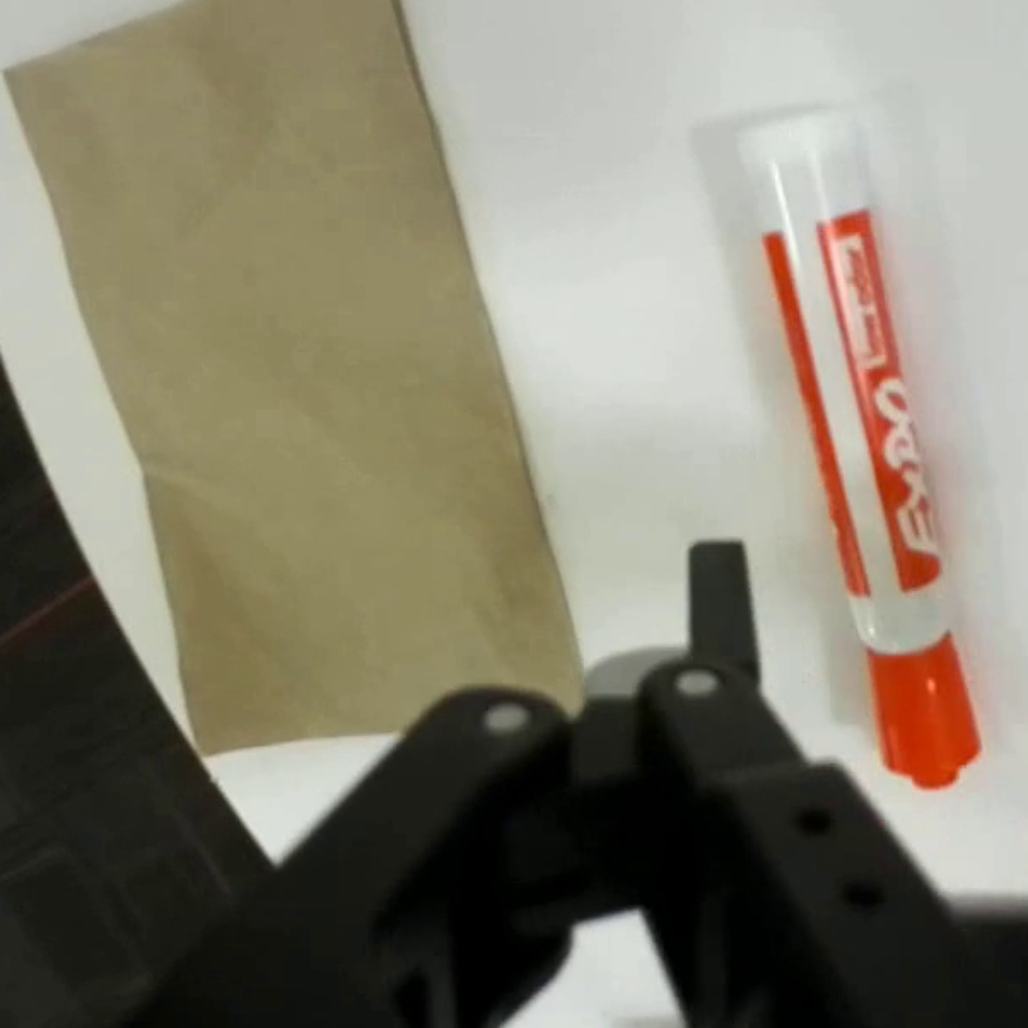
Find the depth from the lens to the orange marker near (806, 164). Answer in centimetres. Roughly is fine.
20 cm

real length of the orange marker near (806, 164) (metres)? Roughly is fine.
0.12 m

